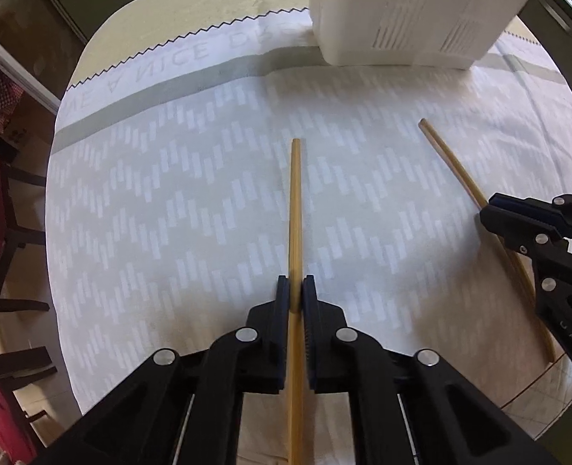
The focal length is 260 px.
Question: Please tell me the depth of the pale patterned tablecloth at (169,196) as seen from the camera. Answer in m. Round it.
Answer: 0.14 m

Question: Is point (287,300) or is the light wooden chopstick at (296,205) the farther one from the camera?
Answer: the light wooden chopstick at (296,205)

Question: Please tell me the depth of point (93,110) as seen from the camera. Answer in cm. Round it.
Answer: 16 cm

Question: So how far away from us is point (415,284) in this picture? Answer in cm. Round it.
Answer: 13 cm

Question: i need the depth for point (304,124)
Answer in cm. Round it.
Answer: 14 cm

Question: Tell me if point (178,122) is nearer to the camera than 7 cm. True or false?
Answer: false

